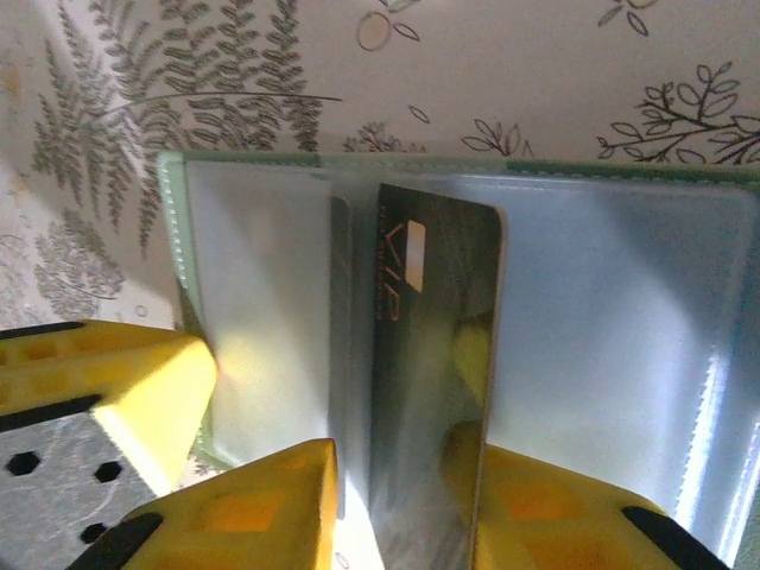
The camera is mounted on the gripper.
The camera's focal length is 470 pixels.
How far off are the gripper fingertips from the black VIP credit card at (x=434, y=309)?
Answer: About 3.7 centimetres from the black VIP credit card at (x=434, y=309).
